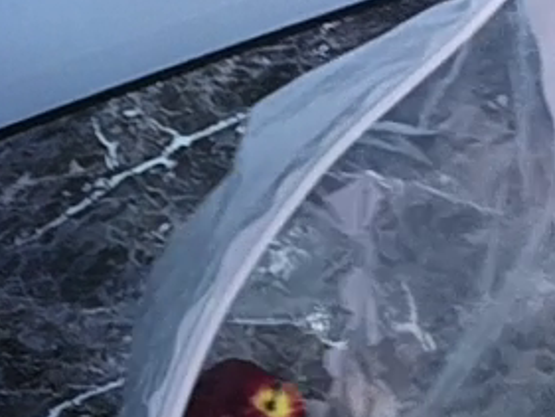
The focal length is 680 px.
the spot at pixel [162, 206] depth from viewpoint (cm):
59.4
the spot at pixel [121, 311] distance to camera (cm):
54.1
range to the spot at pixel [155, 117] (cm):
65.3
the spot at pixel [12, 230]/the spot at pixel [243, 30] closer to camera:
spot at pixel [12, 230]
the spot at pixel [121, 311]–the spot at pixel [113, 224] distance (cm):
8.8
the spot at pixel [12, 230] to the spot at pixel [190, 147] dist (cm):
18.4
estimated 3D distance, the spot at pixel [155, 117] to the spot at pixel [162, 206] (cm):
10.7
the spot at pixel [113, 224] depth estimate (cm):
59.0
